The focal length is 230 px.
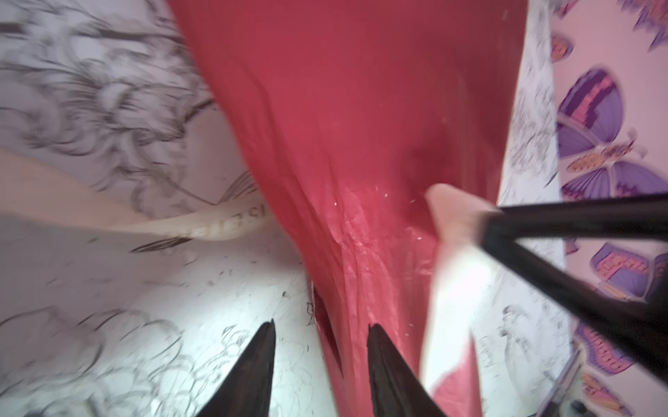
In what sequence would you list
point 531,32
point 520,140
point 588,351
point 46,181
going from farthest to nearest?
point 588,351 → point 531,32 → point 520,140 → point 46,181

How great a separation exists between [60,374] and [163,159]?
9.3 cm

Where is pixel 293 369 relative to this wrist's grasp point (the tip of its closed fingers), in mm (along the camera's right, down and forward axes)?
(-17, 49, 57)

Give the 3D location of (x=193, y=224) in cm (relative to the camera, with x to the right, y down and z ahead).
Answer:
(-6.7, 1.0, 12.3)

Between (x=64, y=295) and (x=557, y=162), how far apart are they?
804 mm

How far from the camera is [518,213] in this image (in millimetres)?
98

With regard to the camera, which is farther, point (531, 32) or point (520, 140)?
point (531, 32)

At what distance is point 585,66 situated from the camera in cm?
50.0

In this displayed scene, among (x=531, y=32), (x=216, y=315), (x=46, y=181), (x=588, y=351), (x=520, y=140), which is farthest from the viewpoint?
(x=588, y=351)

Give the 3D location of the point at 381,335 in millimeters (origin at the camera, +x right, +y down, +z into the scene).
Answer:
(22, 44, 84)

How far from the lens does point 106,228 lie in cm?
10.5

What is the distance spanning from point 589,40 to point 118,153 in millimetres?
821

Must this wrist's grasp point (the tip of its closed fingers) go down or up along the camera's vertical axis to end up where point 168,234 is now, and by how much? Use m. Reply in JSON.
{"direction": "up", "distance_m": 0.036}

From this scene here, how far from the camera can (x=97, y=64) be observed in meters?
0.105

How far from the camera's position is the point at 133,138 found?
111 millimetres

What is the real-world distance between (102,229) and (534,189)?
57.0 centimetres

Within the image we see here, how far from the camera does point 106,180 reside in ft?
0.346

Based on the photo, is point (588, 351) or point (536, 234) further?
point (588, 351)

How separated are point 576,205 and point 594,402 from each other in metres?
0.785

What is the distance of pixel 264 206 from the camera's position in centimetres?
14.4

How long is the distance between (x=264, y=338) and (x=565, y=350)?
2.253 feet

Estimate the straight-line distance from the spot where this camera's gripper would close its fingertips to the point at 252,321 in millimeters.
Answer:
60

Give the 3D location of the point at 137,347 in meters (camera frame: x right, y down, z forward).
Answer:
(-0.085, 0.063, 0.109)

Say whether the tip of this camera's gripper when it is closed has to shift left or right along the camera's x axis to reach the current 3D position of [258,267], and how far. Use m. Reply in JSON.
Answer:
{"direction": "left", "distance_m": 0.037}

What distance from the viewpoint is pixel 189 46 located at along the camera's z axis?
0.125 metres

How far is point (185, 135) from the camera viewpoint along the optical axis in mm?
123

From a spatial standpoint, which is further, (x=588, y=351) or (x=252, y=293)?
(x=588, y=351)
